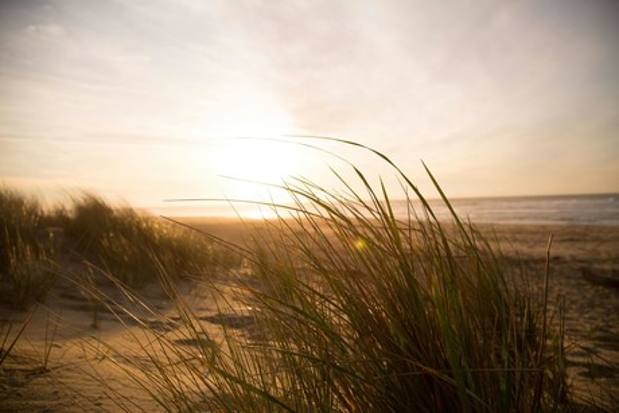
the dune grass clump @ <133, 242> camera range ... 4.7 metres
